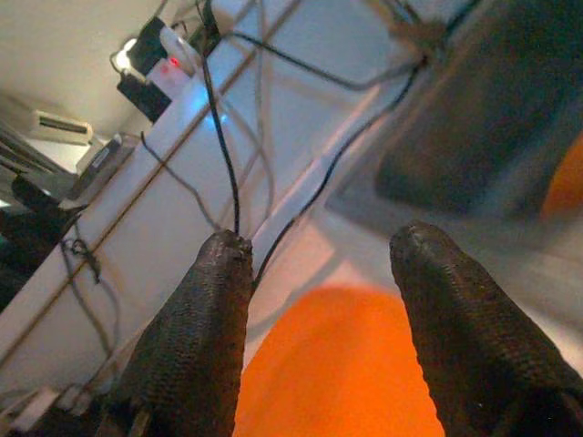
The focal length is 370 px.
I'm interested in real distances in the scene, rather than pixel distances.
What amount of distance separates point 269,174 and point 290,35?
0.190m

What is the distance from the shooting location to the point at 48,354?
52.6 cm

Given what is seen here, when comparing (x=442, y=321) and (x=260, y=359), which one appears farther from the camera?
(x=260, y=359)

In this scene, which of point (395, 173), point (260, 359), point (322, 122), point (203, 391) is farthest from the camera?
point (322, 122)

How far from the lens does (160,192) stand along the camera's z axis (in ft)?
1.649

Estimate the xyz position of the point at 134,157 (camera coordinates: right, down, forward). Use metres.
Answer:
(-0.217, -0.085, 0.487)

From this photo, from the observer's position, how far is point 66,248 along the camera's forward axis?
0.502 metres

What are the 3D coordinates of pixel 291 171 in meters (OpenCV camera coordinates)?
(-0.009, -0.072, 0.538)

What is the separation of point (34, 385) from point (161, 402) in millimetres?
636

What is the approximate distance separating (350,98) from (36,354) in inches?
22.79

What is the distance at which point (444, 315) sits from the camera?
7.2 centimetres

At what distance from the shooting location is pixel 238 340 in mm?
77

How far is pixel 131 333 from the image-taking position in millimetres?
532

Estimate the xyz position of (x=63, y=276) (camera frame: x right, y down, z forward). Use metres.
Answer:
(-0.326, 0.076, 0.508)

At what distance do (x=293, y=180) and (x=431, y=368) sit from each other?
1.551ft

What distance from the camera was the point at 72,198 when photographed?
46.2 cm

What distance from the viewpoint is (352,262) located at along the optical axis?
309 millimetres

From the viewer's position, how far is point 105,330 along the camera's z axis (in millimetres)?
529

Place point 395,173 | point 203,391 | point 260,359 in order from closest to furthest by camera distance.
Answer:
1. point 203,391
2. point 260,359
3. point 395,173

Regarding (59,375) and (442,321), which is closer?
(442,321)

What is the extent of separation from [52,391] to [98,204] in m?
0.277

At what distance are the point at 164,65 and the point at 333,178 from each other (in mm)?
294

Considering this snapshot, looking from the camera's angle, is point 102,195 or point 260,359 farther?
point 102,195
